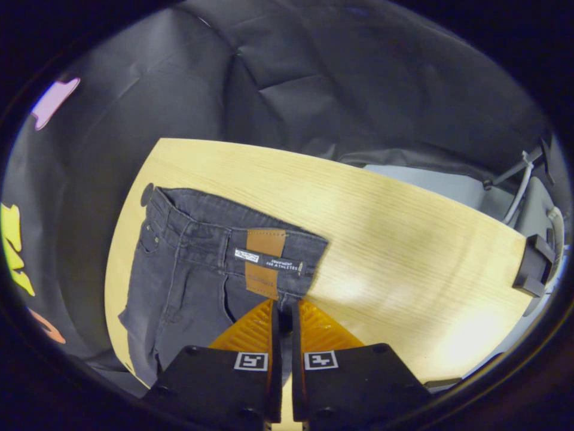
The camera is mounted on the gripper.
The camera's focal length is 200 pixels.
Which one's nearer, the spot at pixel [341, 143] or the spot at pixel [155, 337]?
the spot at pixel [155, 337]
For my depth test, please say which of the spot at pixel [142, 151] and the spot at pixel [165, 291] is the farther object.
the spot at pixel [142, 151]
Please report the distance between the lens and the spot at pixel [313, 333]. Round it.
8 cm
Is the spot at pixel [318, 222] farther from the camera than the spot at pixel [278, 299], or is it the other way around?
the spot at pixel [318, 222]
Let me check the distance from the spot at pixel [318, 222] to the spot at pixel [142, 151]. Round it.
54 cm
